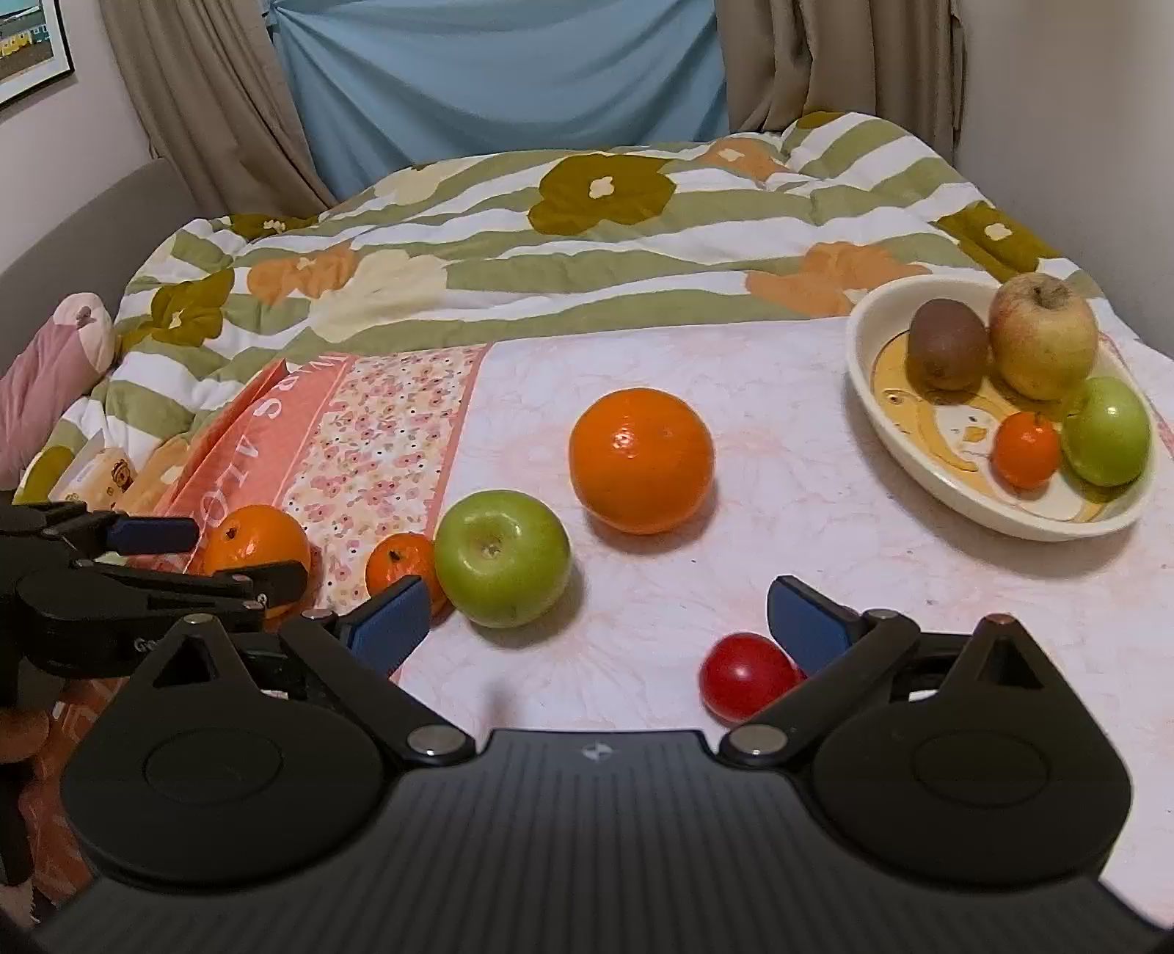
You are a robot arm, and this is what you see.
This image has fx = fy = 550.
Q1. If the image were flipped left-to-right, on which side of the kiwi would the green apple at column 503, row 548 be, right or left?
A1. right

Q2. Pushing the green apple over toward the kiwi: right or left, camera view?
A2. right

